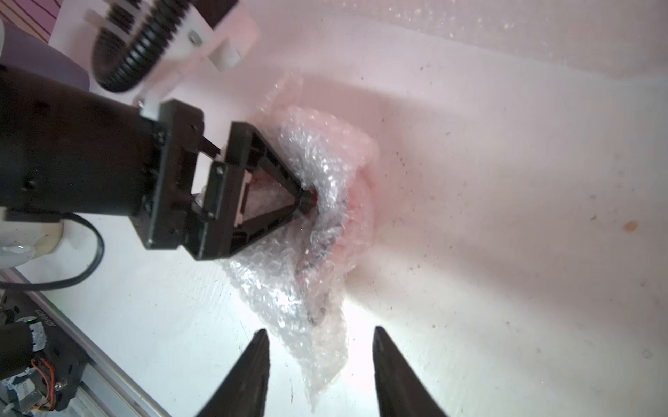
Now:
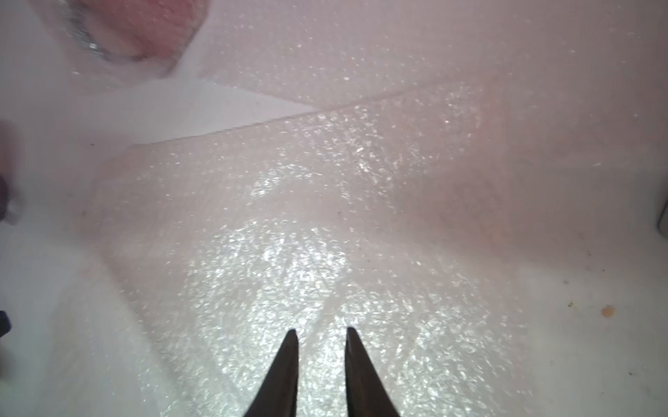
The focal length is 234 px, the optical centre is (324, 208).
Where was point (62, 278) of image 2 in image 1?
hidden
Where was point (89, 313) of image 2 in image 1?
hidden
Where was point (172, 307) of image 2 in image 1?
hidden
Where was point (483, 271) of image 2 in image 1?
[511, 185]
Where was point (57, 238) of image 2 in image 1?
hidden
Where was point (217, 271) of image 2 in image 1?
hidden
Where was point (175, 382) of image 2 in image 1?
hidden
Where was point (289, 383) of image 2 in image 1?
on the gripper
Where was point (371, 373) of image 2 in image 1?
on the gripper
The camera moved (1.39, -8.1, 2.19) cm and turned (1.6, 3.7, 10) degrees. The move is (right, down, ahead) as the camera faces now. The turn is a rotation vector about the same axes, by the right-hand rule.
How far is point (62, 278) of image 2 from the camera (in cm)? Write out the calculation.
Same point in image 1: hidden, so can't triangulate
Estimated depth ≈ 27.5 cm
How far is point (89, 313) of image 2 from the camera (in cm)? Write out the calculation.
Same point in image 1: hidden, so can't triangulate
Estimated depth ≈ 26.0 cm
